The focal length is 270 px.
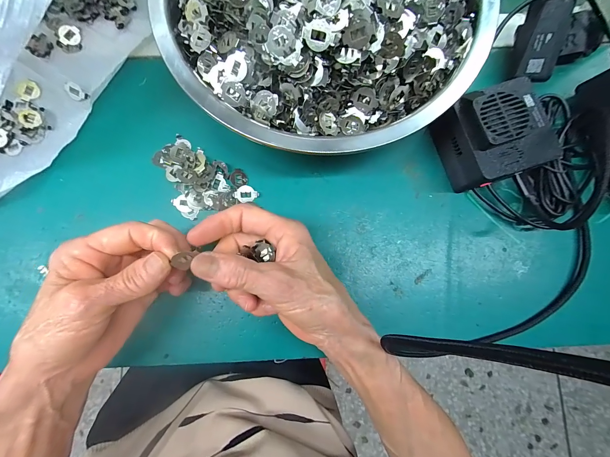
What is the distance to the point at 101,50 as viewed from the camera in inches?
10.84

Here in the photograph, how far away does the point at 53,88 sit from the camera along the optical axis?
0.271m

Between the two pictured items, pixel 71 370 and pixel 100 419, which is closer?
pixel 71 370

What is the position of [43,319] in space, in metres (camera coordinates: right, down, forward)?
(-0.151, 0.053, 0.159)

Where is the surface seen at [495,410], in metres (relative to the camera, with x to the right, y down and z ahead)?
(0.659, 0.630, 0.945)

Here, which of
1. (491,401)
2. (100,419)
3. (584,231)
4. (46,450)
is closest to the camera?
(46,450)

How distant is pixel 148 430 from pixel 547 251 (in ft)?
1.513

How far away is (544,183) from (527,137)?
0.050 meters

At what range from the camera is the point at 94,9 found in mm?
281

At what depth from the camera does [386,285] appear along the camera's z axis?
252 millimetres

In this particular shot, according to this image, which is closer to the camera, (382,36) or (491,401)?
(382,36)

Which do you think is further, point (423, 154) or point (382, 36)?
point (423, 154)

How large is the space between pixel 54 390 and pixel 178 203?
15.5 centimetres

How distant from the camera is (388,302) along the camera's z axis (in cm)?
25.0

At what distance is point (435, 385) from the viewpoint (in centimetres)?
95.1

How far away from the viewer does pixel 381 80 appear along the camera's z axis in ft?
0.639

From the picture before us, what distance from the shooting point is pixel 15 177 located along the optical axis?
0.838 feet

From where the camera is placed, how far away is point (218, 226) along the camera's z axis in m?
0.195

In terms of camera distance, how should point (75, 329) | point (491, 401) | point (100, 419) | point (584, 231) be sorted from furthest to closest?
point (491, 401), point (100, 419), point (584, 231), point (75, 329)

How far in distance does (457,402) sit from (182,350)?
3.536 feet

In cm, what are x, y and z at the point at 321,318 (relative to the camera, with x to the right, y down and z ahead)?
(1.1, 5.8, 17.7)

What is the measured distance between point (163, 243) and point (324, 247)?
135 mm

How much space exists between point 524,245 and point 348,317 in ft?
0.652
